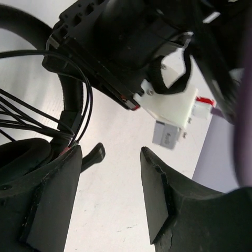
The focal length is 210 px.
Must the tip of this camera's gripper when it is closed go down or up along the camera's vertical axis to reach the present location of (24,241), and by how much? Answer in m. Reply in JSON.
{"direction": "down", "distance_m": 0.018}

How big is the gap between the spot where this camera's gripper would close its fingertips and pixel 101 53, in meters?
0.081

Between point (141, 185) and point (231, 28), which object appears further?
point (141, 185)

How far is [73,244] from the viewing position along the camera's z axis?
39.5 centimetres

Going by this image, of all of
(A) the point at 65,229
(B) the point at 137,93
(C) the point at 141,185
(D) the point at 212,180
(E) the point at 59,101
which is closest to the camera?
(A) the point at 65,229

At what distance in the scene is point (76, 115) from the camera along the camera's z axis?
0.813 ft

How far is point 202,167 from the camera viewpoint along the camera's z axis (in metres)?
0.676

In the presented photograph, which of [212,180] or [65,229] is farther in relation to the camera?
[212,180]

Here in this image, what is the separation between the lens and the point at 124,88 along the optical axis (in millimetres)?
178

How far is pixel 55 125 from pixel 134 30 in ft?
0.766

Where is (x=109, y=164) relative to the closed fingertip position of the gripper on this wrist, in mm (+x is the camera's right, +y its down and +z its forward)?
(-22, 61, 277)

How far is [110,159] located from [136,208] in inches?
6.60

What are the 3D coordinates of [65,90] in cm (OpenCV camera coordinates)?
(-7.3, -4.3, 24.9)

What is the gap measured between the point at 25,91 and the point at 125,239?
1.365ft

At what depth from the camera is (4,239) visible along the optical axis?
0.172 ft

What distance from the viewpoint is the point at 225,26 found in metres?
0.111

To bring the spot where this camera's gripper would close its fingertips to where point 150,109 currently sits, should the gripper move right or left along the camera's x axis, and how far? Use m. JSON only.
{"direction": "right", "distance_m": 0.034}

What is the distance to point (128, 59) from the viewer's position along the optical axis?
0.549ft

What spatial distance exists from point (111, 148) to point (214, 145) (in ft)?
1.325

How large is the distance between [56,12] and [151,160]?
29.4 centimetres

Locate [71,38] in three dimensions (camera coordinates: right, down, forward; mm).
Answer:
(-42, -67, 157)

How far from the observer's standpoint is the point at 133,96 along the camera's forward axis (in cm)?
18.3

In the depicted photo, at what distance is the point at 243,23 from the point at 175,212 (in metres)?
0.099

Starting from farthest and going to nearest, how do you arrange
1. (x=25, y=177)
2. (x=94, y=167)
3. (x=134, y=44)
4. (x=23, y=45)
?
1. (x=94, y=167)
2. (x=23, y=45)
3. (x=134, y=44)
4. (x=25, y=177)

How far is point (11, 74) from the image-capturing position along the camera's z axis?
0.911 ft

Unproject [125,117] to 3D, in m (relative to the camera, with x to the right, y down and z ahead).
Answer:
(-0.002, -0.017, 0.433)

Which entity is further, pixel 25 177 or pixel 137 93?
pixel 137 93
